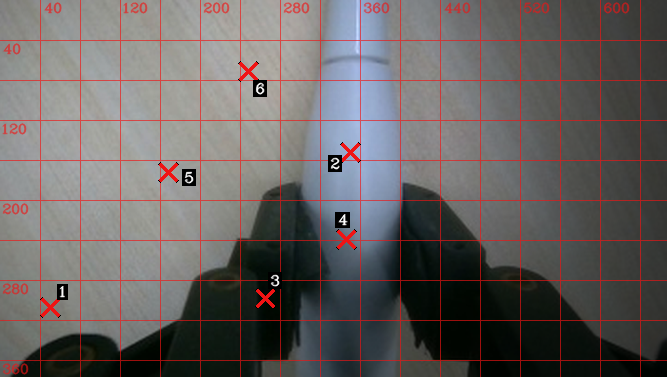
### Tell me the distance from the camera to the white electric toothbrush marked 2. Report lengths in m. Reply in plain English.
From where the picture was taken, the white electric toothbrush marked 2 is about 0.084 m away.

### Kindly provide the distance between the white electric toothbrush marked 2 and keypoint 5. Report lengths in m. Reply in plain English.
Between the white electric toothbrush marked 2 and keypoint 5, the distance is 0.056 m.

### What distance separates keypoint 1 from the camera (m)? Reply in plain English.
Keypoint 1 appears at a camera distance of 0.113 m.

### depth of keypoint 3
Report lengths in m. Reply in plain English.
The distance between the lens and keypoint 3 is 0.072 m.

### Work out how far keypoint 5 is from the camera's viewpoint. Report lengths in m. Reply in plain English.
Keypoint 5 lies at roughly 0.109 m from the camera.

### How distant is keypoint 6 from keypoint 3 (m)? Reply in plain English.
Keypoint 6 lies at a distance from keypoint 3 of about 0.063 m.

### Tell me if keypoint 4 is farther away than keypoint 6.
No.

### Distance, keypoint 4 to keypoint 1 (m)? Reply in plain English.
Measured point to point, keypoint 4 and keypoint 1 are 0.095 m apart.

